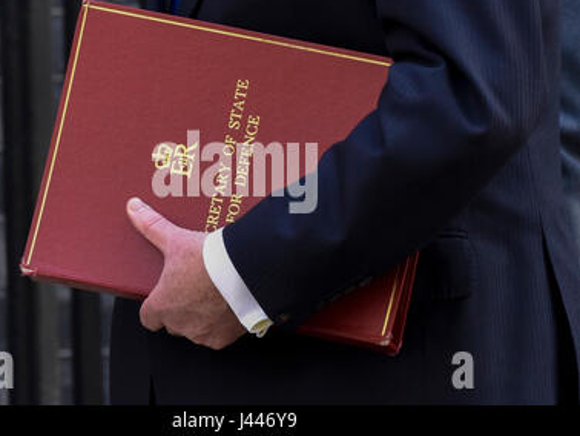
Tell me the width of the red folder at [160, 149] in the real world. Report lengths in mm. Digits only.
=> 243
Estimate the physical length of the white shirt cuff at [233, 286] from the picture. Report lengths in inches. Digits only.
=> 4
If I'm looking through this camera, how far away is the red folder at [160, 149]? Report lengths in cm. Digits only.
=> 142
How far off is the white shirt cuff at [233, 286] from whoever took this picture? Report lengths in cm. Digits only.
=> 137
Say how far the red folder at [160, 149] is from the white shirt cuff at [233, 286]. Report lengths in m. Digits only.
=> 0.14
